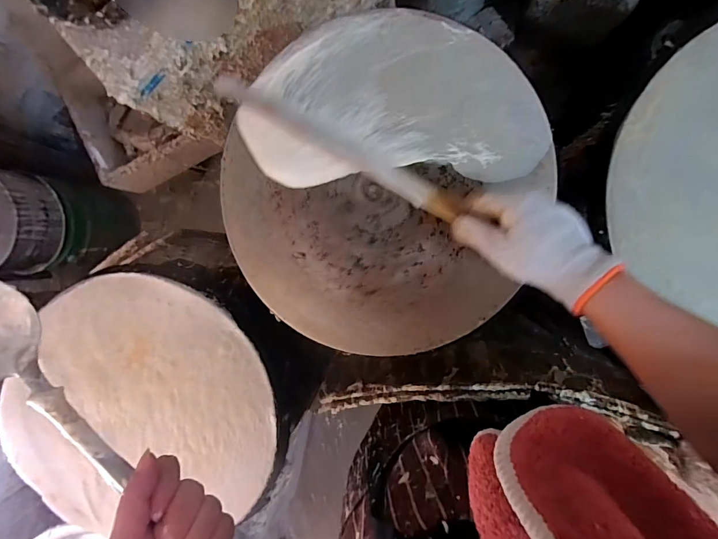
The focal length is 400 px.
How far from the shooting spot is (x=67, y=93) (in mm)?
1204

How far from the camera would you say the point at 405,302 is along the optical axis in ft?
1.493

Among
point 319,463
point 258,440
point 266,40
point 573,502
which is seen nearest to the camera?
point 573,502

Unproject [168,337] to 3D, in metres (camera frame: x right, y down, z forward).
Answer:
(-0.246, 0.088, 0.514)

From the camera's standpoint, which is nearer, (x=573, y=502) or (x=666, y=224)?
(x=573, y=502)

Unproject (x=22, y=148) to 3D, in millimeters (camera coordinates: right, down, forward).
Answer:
(-1042, -374, 1260)

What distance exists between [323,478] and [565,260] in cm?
137.5

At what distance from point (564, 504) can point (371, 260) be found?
1.004 feet

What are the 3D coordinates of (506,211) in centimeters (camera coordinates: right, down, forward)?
(13.2, -5.2, 35.5)

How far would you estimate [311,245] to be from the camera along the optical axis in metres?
0.473

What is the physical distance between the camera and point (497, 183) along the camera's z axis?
42.9 cm

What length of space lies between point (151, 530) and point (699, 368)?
1.280ft

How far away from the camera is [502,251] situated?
0.358 m

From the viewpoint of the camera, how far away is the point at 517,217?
348 mm

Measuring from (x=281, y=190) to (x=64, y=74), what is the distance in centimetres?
112.6

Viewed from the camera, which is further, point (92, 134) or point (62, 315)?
point (92, 134)

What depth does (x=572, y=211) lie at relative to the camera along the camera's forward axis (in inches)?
13.73

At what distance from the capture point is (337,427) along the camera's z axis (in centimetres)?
141.3

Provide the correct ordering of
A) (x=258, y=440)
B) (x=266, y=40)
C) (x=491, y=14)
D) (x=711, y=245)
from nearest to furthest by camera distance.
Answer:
(x=711, y=245), (x=258, y=440), (x=266, y=40), (x=491, y=14)

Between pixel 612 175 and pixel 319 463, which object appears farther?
pixel 319 463

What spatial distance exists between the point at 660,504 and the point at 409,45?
1.466 feet

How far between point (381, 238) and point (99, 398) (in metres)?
0.433

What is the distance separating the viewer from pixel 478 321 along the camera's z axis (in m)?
0.454
